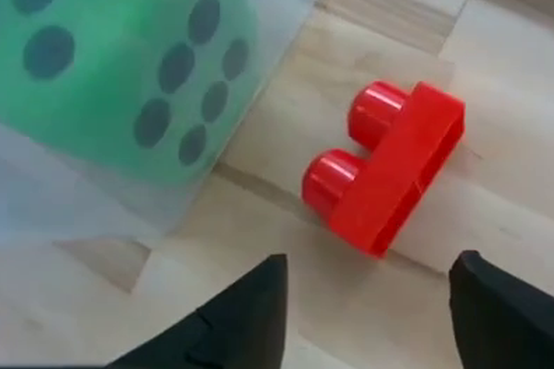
Q1. The distance from the gripper fingertips to the red two-stud block at (x=384, y=167) is what?
A. 5.8 cm B. 3.5 cm
A1. A

